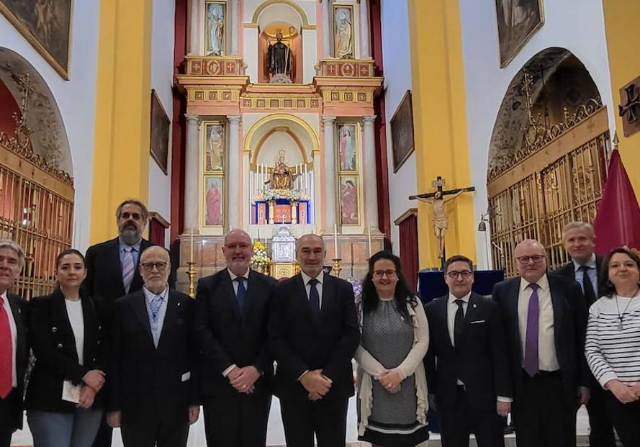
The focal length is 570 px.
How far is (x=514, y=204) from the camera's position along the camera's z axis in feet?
23.8

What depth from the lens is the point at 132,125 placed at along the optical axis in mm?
7863

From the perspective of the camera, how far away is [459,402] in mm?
2741

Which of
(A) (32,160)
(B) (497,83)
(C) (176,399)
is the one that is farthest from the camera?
(B) (497,83)

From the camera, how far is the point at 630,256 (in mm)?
2464

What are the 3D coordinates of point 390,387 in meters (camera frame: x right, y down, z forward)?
(0.31, 0.73, 2.55)

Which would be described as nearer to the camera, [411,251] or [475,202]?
[475,202]

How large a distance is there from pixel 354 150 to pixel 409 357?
370 inches

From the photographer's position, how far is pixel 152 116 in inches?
369

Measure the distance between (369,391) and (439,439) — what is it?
1.26m

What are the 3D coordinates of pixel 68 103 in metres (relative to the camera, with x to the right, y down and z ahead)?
(-3.03, -1.45, 6.88)

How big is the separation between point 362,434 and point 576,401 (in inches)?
39.2

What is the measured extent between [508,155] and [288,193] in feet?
16.0

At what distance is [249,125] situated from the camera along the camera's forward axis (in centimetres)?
1170

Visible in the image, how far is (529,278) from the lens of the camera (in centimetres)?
276

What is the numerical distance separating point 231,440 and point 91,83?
632 cm

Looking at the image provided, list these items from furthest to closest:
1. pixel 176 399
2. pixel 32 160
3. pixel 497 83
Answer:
pixel 497 83, pixel 32 160, pixel 176 399

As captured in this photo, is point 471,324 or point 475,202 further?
point 475,202

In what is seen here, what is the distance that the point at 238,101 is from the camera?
1157 cm

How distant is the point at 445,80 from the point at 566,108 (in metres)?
2.04

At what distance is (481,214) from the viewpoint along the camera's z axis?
7.94m

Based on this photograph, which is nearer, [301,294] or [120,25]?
[301,294]

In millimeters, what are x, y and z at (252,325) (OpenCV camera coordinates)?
(-316, 478, 2683)
